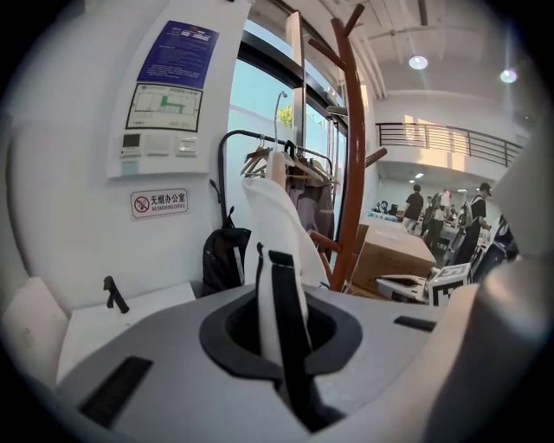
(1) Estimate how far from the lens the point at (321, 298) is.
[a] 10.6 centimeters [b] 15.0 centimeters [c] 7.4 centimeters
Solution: [c] 7.4 centimeters
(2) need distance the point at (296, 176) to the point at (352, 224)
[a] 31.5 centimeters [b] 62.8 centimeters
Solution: [b] 62.8 centimeters
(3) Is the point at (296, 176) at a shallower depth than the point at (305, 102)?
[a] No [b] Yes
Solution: [b] Yes
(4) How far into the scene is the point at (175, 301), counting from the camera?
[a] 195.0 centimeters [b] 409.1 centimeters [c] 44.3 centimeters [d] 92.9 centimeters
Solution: [c] 44.3 centimeters
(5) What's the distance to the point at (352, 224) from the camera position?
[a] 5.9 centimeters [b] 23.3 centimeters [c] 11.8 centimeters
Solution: [b] 23.3 centimeters
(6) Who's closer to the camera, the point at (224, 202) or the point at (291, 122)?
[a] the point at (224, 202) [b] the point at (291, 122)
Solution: [a] the point at (224, 202)
